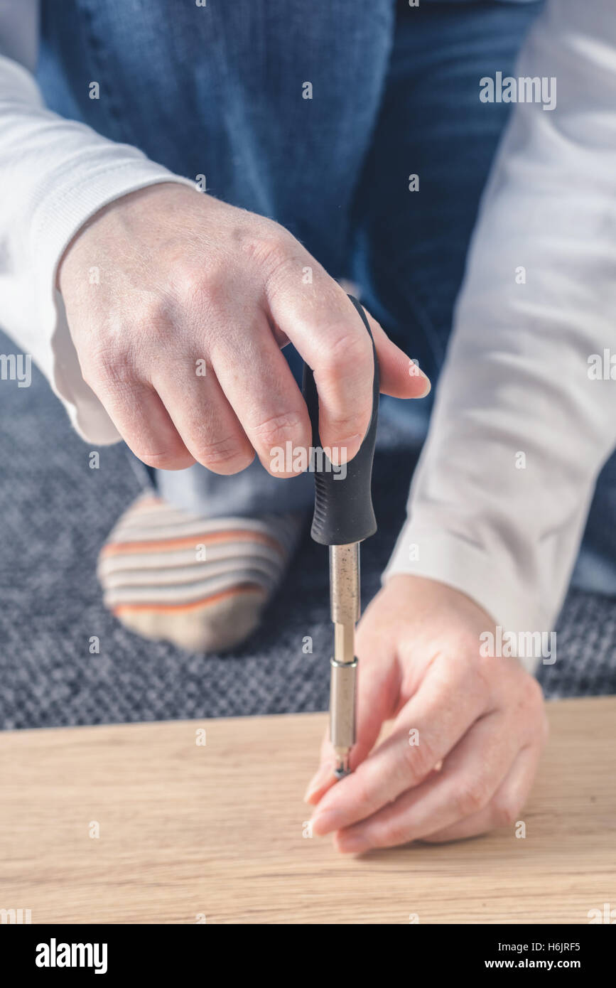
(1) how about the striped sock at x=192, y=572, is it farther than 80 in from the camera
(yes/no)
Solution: No.
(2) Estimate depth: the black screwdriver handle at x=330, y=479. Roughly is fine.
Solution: Somewhere near 44 cm.
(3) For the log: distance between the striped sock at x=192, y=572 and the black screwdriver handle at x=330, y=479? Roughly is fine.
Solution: About 37 cm apart.
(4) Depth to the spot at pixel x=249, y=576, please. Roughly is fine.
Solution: Roughly 79 cm.
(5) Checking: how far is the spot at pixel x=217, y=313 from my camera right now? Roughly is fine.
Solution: The camera is 42 cm from the spot at pixel x=217, y=313.
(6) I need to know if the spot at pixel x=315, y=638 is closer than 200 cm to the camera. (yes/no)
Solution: Yes.
